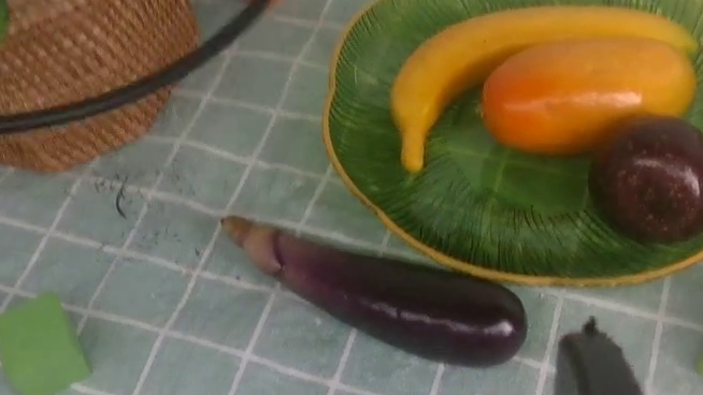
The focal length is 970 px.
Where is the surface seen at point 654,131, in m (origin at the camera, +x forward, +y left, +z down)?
(0.494, -0.151, -0.033)

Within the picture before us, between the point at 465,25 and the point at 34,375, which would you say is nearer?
the point at 34,375

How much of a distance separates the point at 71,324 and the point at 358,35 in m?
0.238

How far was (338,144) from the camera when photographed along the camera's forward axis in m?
0.549

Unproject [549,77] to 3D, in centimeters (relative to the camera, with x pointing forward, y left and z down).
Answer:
(52.7, -10.6, -6.5)

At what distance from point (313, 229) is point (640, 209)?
0.175 m

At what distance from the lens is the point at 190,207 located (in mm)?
568

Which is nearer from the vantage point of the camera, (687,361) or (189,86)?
(687,361)

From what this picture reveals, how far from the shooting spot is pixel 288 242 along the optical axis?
513 millimetres

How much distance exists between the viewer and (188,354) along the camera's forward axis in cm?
51.0

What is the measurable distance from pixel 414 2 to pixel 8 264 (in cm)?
29.1

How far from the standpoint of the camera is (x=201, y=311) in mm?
525

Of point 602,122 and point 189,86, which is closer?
point 602,122

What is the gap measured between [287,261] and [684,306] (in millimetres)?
201

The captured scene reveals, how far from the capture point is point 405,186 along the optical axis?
55.7cm

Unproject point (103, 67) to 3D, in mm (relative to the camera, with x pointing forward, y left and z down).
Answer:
(550, 141, -75)

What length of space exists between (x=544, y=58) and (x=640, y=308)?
0.143 meters

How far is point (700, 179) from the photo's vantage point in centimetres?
48.5

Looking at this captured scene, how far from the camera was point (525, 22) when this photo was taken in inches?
22.65

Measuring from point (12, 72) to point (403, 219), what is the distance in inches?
8.93

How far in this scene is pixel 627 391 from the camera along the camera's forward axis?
98mm
